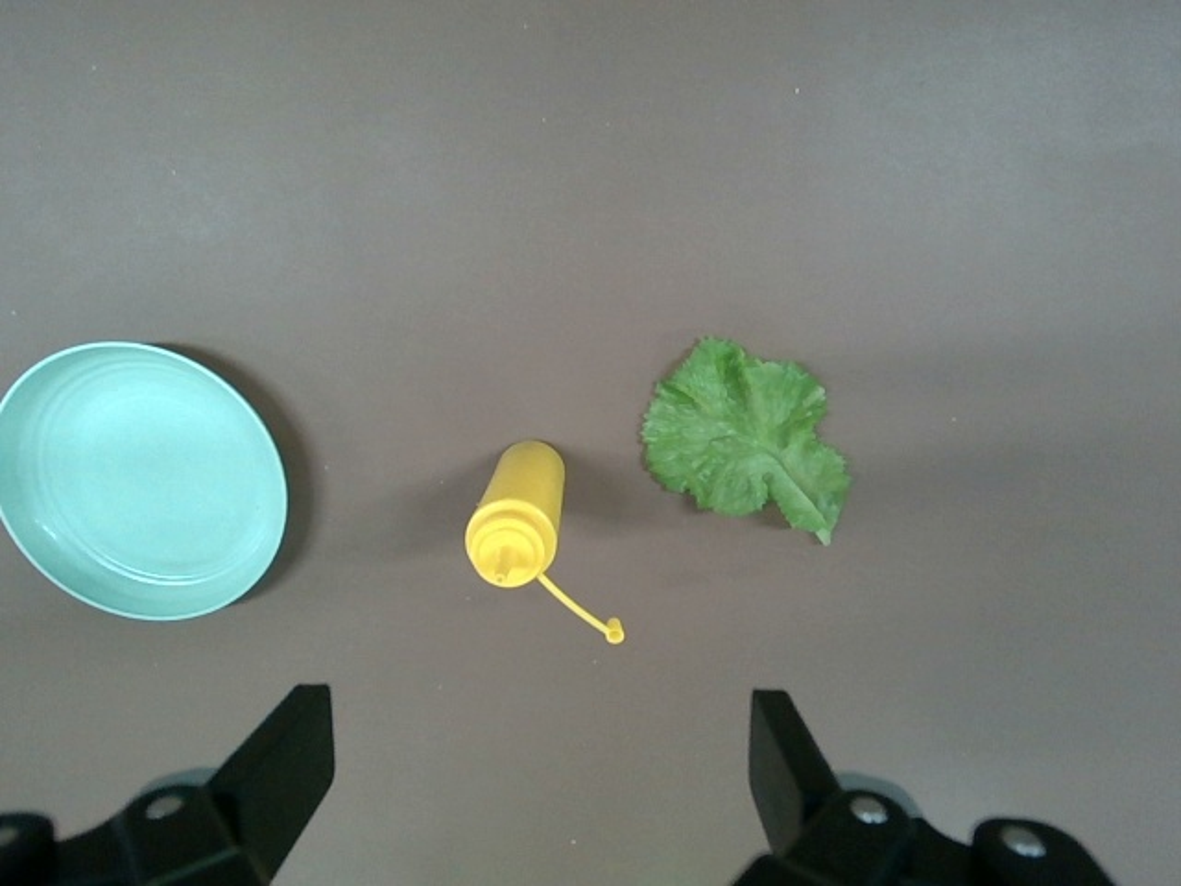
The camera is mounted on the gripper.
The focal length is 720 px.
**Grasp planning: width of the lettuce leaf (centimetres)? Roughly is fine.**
14 cm

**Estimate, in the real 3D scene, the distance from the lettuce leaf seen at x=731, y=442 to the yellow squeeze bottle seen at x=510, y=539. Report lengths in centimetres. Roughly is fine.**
20 cm

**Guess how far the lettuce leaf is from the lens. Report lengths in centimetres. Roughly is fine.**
49 cm

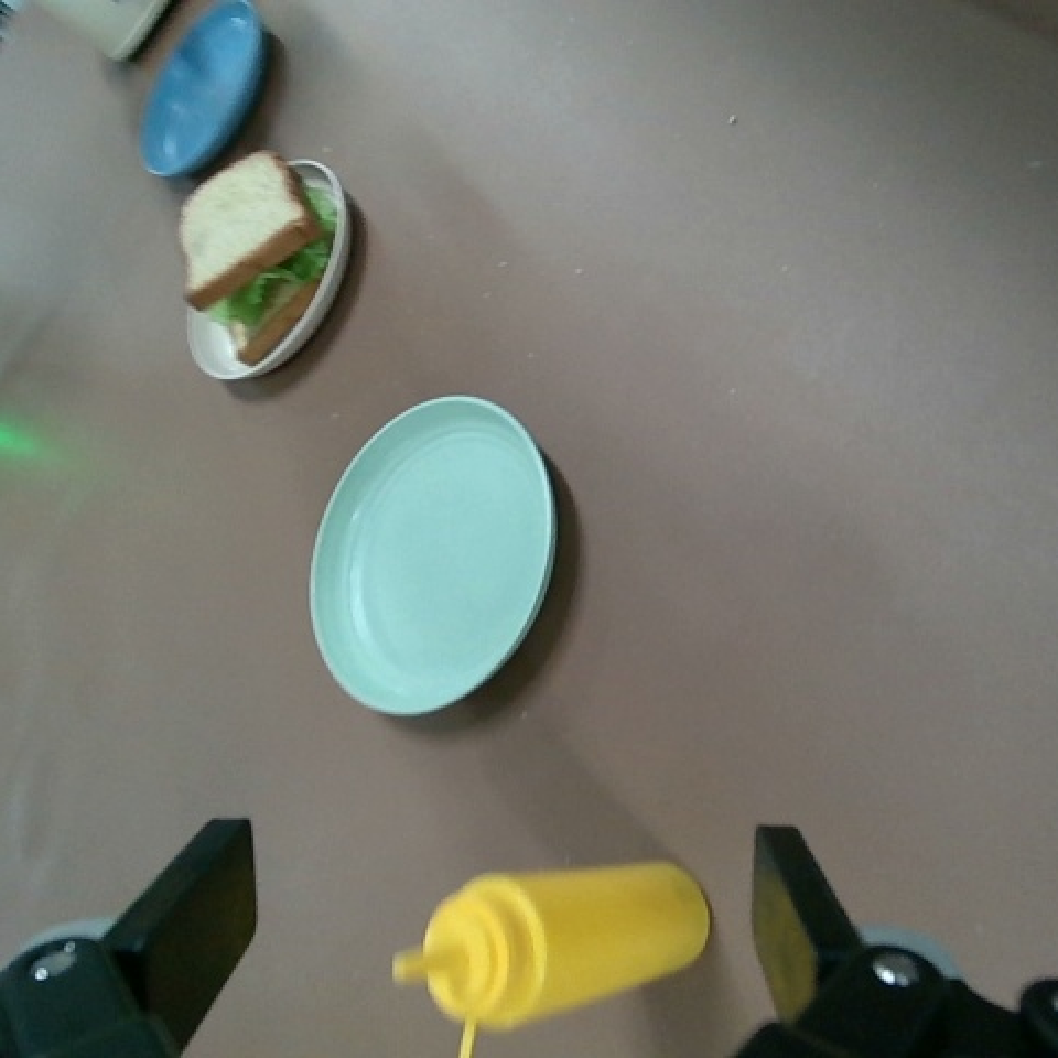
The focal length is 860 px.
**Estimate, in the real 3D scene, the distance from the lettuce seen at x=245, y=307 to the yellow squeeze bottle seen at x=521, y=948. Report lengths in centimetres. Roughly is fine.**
59 cm

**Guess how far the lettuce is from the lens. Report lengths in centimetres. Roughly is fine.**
70 cm

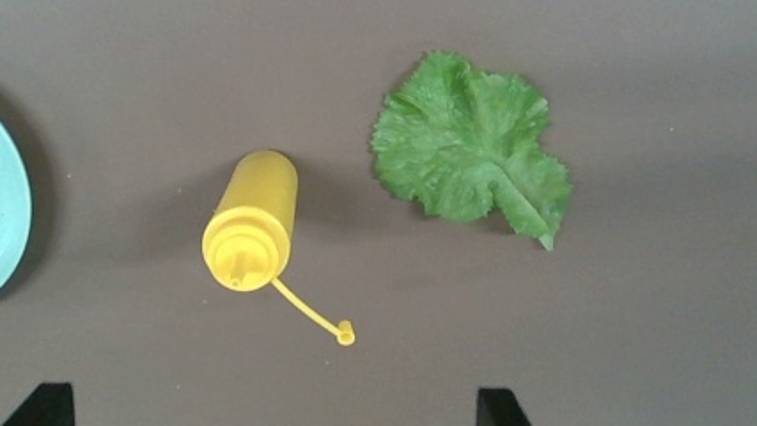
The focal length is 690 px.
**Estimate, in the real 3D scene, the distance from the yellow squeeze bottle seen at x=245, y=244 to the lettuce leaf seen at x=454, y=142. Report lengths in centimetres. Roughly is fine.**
20 cm

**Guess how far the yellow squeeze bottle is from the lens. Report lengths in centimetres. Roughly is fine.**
36 cm

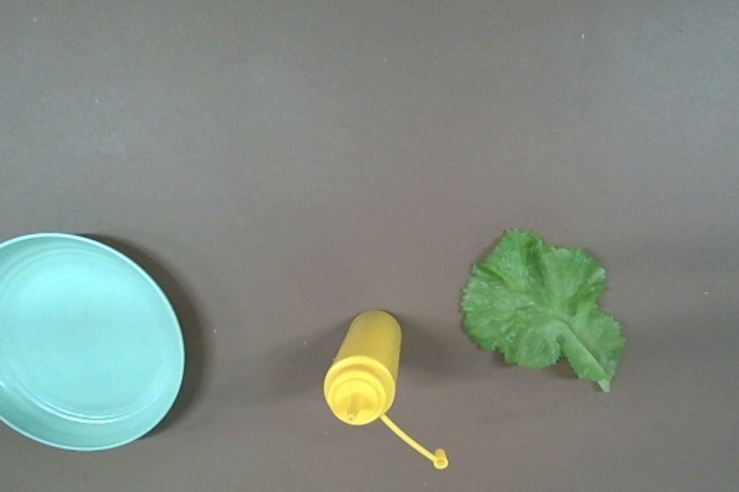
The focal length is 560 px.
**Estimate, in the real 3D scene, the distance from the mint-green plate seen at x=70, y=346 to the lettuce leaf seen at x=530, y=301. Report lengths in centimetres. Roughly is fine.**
41 cm

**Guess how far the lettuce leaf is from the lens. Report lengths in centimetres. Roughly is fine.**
49 cm

